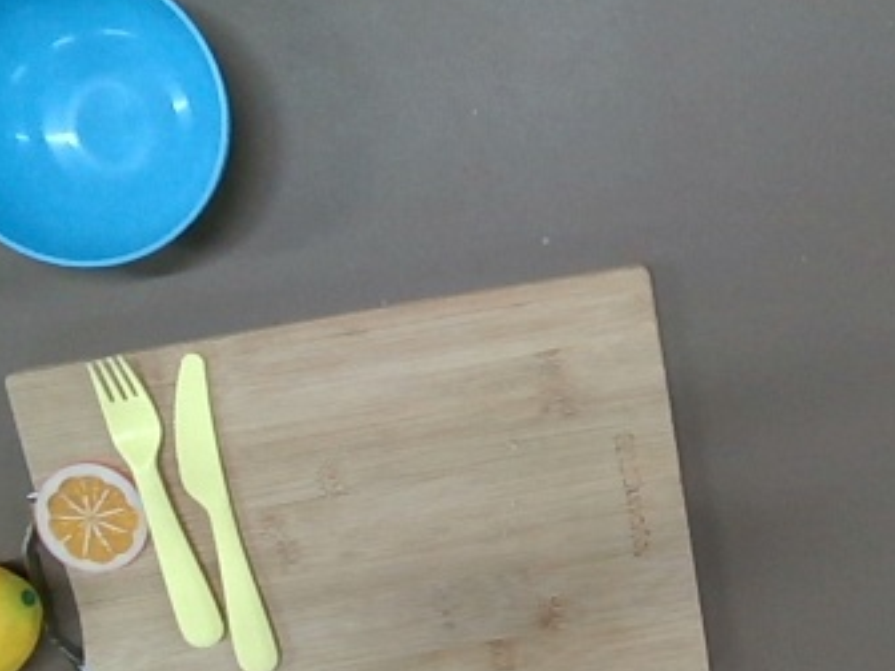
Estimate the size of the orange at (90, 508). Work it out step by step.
Physical size ≈ 5.6 cm
Edges: (90, 464), (90, 571)
Apparent size = 571 − 464 = 107 px
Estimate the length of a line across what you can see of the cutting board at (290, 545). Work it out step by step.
Physical size ≈ 32.3 cm
Edges: (69, 582), (678, 481)
Apparent size = √((678 − 69)² + (582 − 481)²) = 617 px
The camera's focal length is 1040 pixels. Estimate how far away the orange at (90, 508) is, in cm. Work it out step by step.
Depth = focal length × physical size / apparent size = 1040 × 5.6 / 107 = 54.4 cm
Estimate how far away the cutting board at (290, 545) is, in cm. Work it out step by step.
Depth = focal length × physical size / apparent size = 1040 × 32.3 / 617 = 54.4 cm
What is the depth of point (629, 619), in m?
0.556
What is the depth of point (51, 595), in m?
0.546
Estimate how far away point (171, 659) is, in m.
0.546
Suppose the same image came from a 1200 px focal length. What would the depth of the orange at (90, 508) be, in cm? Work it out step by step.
Depth = focal length × physical size / apparent size = 1200 × 5.6 / 107 = 62.8 cm
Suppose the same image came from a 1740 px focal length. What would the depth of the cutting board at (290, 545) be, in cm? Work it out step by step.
Depth = focal length × physical size / apparent size = 1740 × 32.3 / 617 = 91.1 cm
